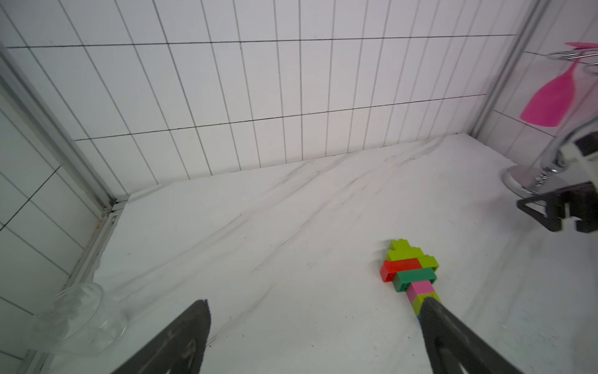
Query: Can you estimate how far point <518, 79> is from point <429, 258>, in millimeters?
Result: Approx. 659 millimeters
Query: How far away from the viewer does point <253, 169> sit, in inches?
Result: Approx. 24.7 inches
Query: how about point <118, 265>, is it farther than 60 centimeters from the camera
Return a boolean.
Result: False
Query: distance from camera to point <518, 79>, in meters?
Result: Approx. 0.638 meters
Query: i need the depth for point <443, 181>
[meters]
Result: Approx. 0.569 meters
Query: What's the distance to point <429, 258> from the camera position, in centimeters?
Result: Approx. 37.0 centimeters
